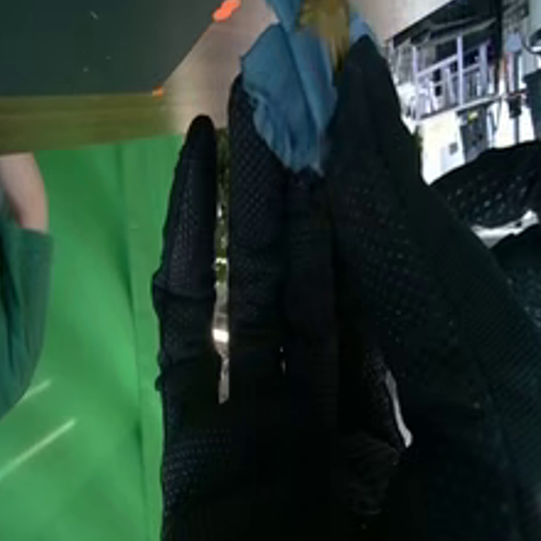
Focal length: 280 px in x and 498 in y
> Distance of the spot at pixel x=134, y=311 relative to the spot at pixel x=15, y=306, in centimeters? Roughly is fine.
It comes to 55 cm.
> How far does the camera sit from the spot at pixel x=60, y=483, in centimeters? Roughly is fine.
The depth is 107 cm.
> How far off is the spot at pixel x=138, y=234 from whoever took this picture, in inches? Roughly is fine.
Somewhere near 47 in.
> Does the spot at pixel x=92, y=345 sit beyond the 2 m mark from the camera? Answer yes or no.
No
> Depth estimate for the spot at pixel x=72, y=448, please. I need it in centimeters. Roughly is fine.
109 cm, roughly.
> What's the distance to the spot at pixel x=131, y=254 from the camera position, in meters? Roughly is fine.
Around 1.17 m.
